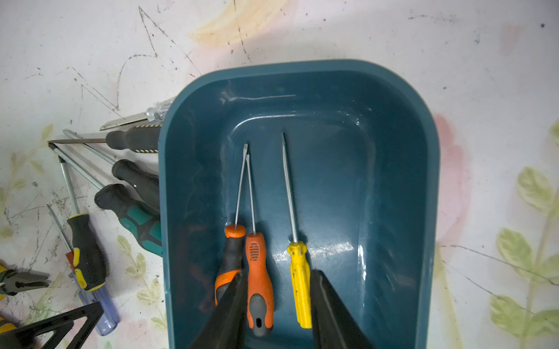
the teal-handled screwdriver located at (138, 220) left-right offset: 137 mm left
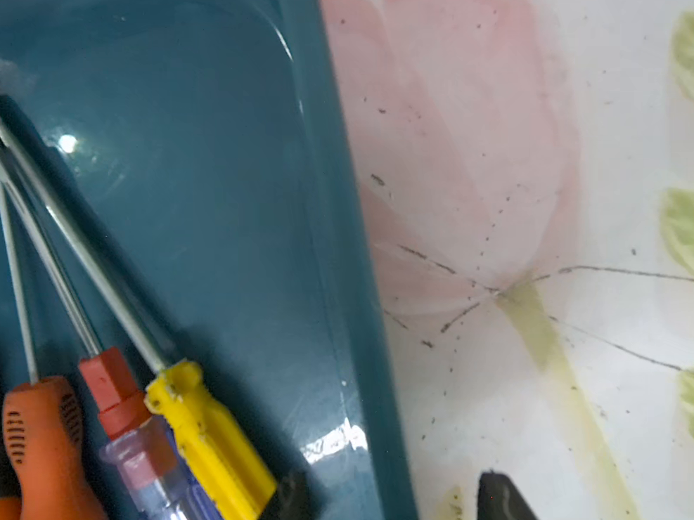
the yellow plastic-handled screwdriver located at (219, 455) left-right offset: 51 mm left
